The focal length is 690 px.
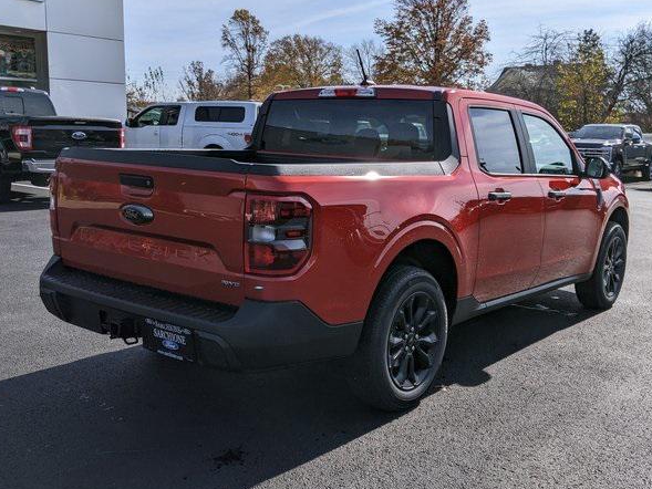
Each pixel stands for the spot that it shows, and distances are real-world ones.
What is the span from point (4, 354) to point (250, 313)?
7.96 feet

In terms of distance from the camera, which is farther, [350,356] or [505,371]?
[505,371]

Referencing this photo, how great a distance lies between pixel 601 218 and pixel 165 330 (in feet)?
13.1

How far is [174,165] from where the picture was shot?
3.31 meters

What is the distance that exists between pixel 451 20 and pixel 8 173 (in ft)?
92.0

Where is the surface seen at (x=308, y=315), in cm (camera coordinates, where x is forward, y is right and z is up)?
(316, -8, -33)

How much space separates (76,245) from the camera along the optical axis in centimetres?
390

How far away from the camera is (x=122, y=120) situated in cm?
2090

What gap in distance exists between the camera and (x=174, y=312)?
3.26 meters

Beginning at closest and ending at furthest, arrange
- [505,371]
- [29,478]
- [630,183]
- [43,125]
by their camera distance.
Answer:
1. [29,478]
2. [505,371]
3. [43,125]
4. [630,183]

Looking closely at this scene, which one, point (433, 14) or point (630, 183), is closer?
point (630, 183)

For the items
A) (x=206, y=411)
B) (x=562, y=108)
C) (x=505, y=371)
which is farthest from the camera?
(x=562, y=108)

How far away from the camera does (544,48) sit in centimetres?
3830

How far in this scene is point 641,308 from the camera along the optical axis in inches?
245

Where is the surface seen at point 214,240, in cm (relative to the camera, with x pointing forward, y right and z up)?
(317, -52, 2)

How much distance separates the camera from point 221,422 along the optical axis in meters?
3.68

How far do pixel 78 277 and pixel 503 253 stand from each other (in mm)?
2630

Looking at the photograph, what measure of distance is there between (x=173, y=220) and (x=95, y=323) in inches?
30.8

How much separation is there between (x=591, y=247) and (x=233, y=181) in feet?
12.1

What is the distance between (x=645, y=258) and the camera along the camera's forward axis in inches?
345

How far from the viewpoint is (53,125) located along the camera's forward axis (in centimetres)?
1152

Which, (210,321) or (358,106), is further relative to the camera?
(358,106)

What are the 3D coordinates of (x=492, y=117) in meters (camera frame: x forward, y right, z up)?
(4.63, 1.12, 0.86)
